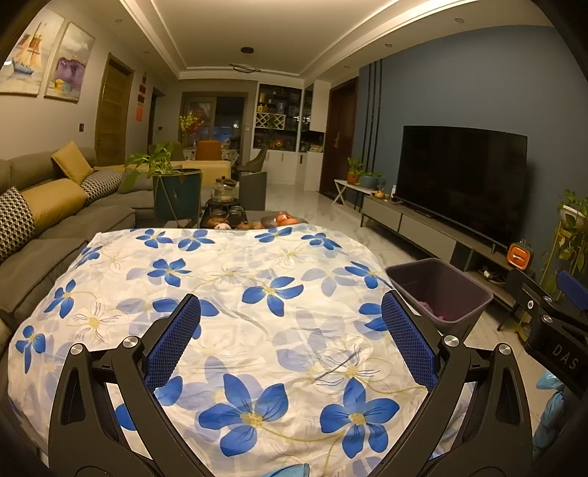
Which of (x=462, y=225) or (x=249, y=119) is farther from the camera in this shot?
(x=249, y=119)

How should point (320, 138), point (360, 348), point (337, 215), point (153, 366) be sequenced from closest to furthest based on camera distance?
point (153, 366)
point (360, 348)
point (337, 215)
point (320, 138)

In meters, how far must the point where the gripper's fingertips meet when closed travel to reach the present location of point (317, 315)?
0.204

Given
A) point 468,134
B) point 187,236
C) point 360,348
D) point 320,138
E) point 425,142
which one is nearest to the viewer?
point 360,348

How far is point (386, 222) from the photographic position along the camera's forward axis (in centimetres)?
210.4

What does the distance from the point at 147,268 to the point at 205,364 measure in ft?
0.789

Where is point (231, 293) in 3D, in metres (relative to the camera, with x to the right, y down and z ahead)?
(-0.101, 0.096, 0.354)

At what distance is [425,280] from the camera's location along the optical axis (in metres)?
0.543

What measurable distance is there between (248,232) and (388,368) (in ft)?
1.584

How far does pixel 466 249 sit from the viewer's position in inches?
47.63

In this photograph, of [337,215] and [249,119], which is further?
[249,119]

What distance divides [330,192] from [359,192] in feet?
3.704

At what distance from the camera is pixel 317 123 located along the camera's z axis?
417.1cm

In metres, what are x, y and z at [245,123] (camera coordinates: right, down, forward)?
(-1.042, -2.456, 4.442)

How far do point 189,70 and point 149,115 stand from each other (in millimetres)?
1343

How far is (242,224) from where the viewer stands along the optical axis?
92.7 cm

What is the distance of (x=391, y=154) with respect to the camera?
2.473 meters

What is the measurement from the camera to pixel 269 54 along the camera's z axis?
3.006m

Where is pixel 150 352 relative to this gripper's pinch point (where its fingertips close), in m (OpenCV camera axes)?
(-0.055, 0.011, -0.064)

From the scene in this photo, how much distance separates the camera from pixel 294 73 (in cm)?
397.4

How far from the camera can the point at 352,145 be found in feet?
10.933

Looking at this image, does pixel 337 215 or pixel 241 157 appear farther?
pixel 241 157

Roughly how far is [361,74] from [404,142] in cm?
179.7

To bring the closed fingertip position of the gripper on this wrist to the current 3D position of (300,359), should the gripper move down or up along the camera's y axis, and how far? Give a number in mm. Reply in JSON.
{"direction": "down", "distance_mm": 117}

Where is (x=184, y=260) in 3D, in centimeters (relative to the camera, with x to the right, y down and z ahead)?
(-22.2, 5.2, 42.1)

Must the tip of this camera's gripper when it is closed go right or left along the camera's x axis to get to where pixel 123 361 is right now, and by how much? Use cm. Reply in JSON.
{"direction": "left", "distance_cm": 6.1}

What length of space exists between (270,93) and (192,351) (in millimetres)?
5234
